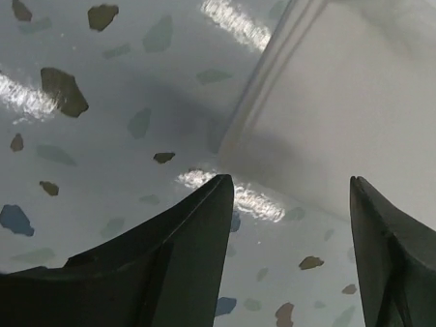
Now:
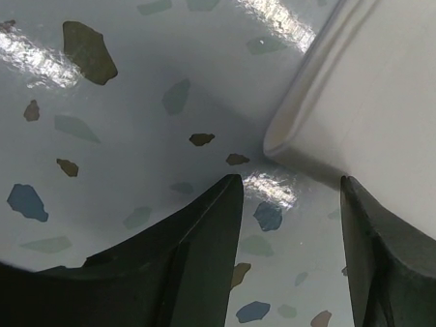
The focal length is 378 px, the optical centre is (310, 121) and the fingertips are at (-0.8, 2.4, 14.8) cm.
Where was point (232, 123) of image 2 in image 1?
[189, 141]
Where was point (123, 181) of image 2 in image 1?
[97, 197]
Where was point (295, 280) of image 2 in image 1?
[257, 275]
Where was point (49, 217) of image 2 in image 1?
[35, 231]
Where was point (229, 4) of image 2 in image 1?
[180, 44]
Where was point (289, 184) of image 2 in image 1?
[244, 191]
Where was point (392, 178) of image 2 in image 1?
[334, 181]
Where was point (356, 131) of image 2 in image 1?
[298, 141]
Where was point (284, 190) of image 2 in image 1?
[240, 196]
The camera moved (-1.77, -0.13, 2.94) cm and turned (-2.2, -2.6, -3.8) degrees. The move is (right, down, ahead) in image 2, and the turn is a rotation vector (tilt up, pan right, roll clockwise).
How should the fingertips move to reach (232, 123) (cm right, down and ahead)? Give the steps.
In image 1: (189, 141)
Lens distortion: small
With the camera's turn undone = (189, 141) rotated by (2.2, 2.6, 3.8) degrees = (207, 119)
Disparity in x = 207 - 232 = -25 px
Pixels from centre = 207 - 310 = -103 px
Depth = (focal length * move right - pixels from centre * move ahead) / disparity = (378 * (-1.77) - (-103) * 2.94) / (-25) = (-669.06 - (-302.82)) / (-25) = -366.24 / (-25) = 14.6 cm
Right of the camera = (x - centre x) * depth / focal length = (232 - 310) * 14.6 / 378 = -3.0 cm
Down from the camera = (y - centre y) * depth / focal length = (123 - 121) * 14.6 / 378 = 0.1 cm
Offset = (right, down, depth) - fingertips = (-3.0, 0.1, 14.6) - (-0.8, 2.4, 14.8) = (-2.2, -2.3, -0.2) cm
Would the fingertips close on that exact spot? no
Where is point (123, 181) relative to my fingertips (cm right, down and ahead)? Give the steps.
In image 1: (97, 197)
Lens distortion: small
With the camera's turn undone = (97, 197) rotated by (2.2, 2.6, 3.8) degrees = (116, 167)
Disparity in y = 167 - 181 = -14 px
Pixels from centre = 167 - 121 = 46 px
Depth = (focal length * move down - pixels from centre * move ahead) / disparity = (378 * (-0.13) - 46 * 2.94) / (-14) = (-49.14 - 135.24) / (-14) = -184.38 / (-14) = 13.2 cm
Right of the camera = (x - centre x) * depth / focal length = (123 - 310) * 13.2 / 378 = -6.5 cm
Down from the camera = (y - centre y) * depth / focal length = (181 - 121) * 13.2 / 378 = 2.1 cm
Offset = (right, down, depth) - fingertips = (-6.5, 2.1, 13.2) - (-0.8, 2.4, 14.8) = (-5.7, -0.3, -1.6) cm
Would the fingertips close on that exact spot? no
